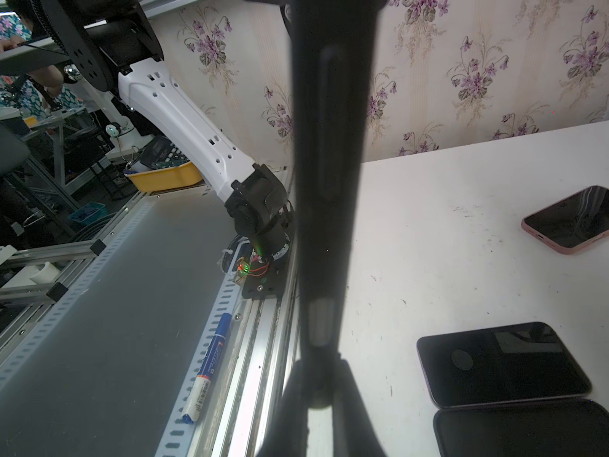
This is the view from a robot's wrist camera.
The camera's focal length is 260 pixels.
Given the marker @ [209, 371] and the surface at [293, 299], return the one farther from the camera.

surface at [293, 299]

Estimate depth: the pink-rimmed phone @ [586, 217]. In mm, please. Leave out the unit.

358

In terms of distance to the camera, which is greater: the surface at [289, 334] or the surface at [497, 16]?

surface at [497, 16]

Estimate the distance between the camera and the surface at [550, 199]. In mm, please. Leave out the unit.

412

